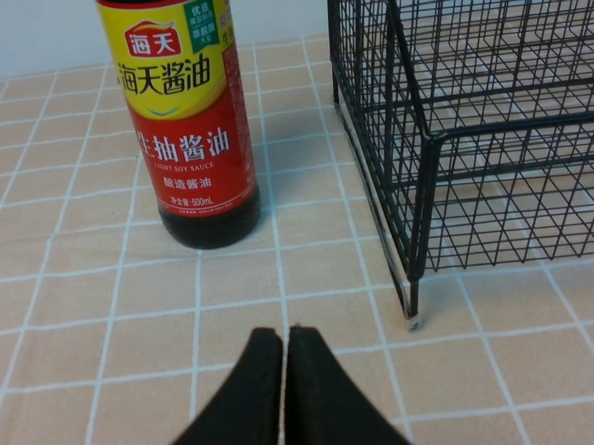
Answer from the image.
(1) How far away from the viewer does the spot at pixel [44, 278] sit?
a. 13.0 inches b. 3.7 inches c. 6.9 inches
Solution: a
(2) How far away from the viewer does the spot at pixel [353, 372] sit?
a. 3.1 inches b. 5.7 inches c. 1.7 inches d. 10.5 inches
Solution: d
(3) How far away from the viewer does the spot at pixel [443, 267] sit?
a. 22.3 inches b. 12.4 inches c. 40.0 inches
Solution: b
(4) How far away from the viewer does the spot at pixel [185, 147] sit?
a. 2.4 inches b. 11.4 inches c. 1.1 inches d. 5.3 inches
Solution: b
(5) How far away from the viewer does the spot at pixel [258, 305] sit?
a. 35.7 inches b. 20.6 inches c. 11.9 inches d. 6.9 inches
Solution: c
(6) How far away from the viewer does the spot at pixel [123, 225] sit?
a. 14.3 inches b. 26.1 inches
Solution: a
